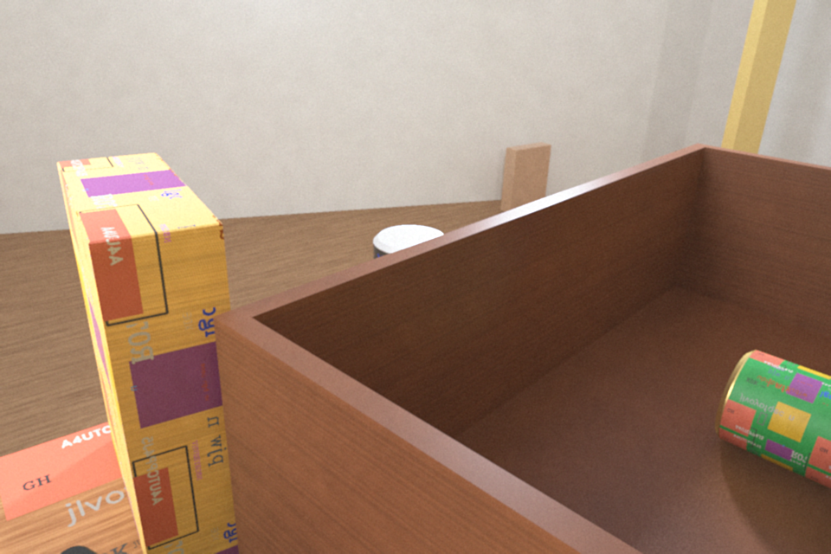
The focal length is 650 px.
<question>With the surface at <653, 261> as zero, what's the depth of the surface at <146, 28>? (in m) Use a full sentence.</question>
<answer>With the surface at <653, 261> set to zero depth, the surface at <146, 28> sits at 2.53 m.</answer>
<question>Work out whether the surface at <99, 137> or the box at pixel <157, 344> is the more distant one. Use a full sentence.</question>
<answer>Of the surface at <99, 137> and the box at pixel <157, 344>, the one farther from the camera is the surface at <99, 137>.</answer>
<question>Give me the direct distance from the surface at <685, 312> to the box at pixel <157, 344>. (in m) Reply in plain English.</question>
<answer>Straight-line distance, the surface at <685, 312> to the box at pixel <157, 344>: 0.57 m.</answer>
